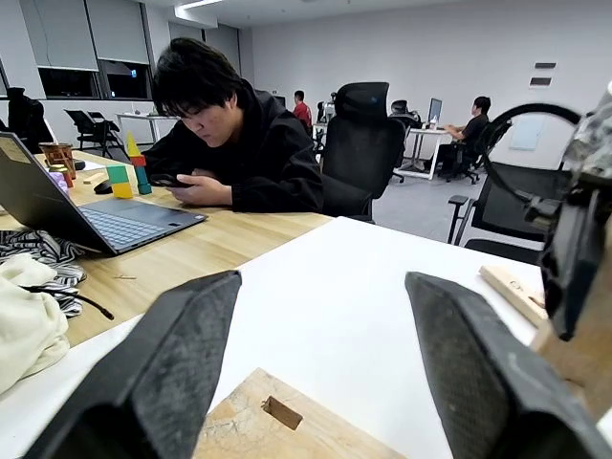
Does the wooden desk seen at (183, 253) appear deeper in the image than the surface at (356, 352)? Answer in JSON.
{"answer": true}

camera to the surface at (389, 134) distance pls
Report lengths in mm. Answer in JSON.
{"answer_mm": 1105}

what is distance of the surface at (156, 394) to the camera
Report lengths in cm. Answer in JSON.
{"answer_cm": 5.7}

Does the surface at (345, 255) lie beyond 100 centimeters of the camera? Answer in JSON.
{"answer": false}

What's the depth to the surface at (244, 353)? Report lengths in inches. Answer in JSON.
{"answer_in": 12.9}

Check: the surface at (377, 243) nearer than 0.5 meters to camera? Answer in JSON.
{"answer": false}

